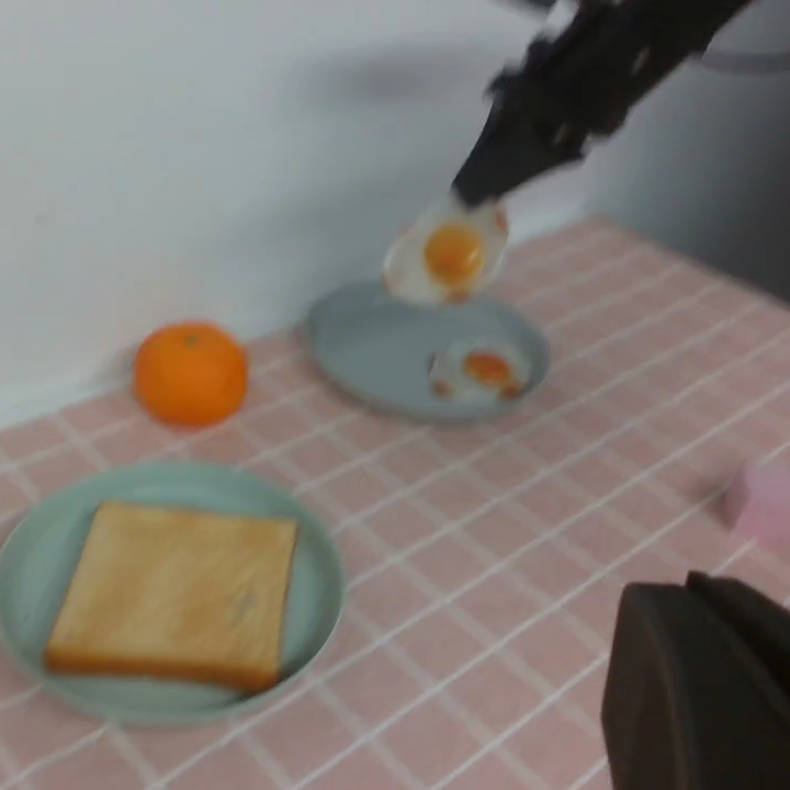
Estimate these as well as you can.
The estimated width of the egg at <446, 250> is 69 millimetres.
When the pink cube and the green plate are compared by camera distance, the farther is the pink cube.
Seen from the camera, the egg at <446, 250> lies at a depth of 613 millimetres.
